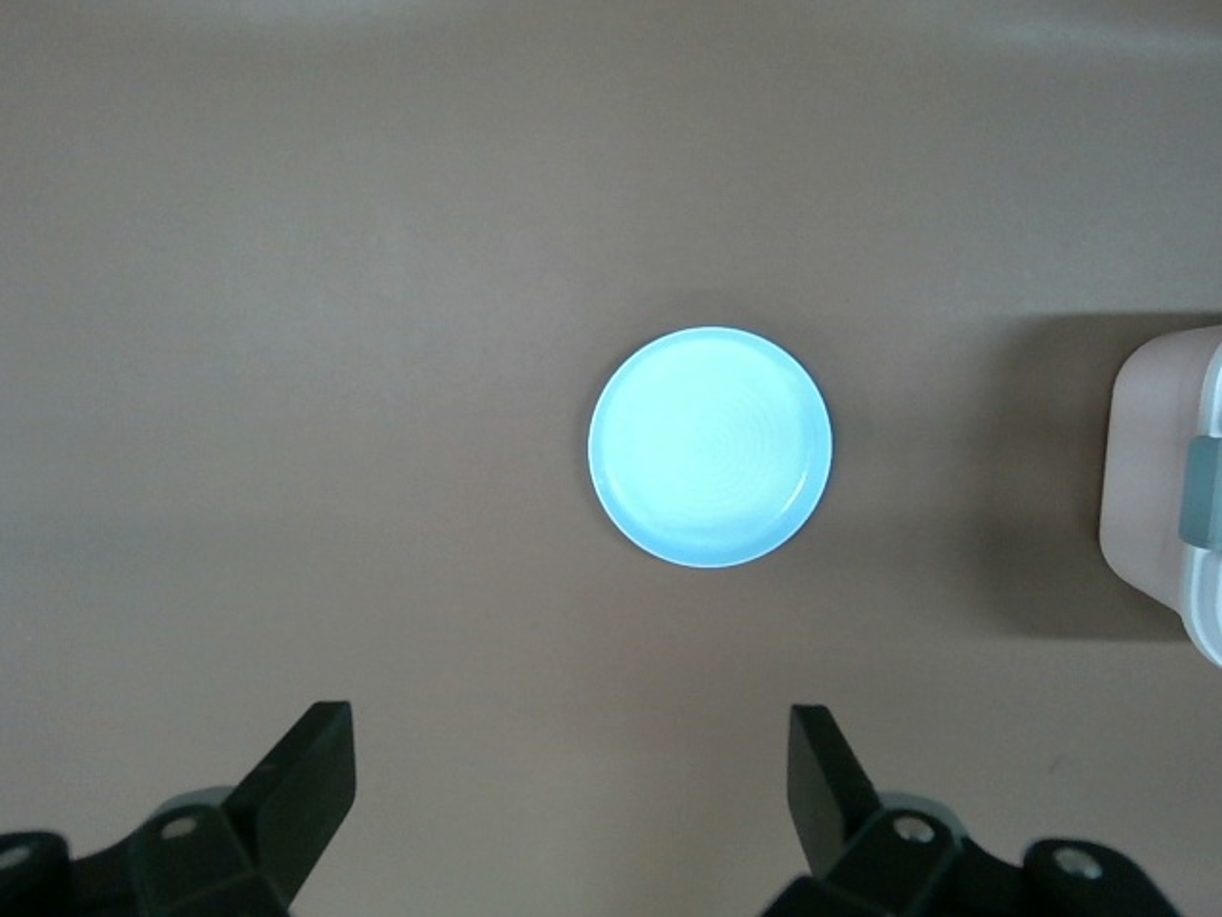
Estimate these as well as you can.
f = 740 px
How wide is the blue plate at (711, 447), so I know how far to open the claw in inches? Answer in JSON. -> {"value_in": 7.5}
